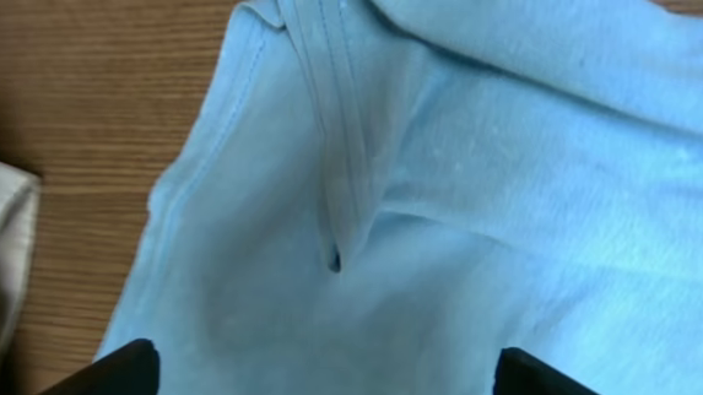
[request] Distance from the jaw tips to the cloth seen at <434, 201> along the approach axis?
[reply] Around 0.074 m
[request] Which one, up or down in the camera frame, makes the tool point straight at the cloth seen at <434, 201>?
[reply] Up
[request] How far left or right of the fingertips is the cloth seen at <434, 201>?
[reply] 0.043 m right
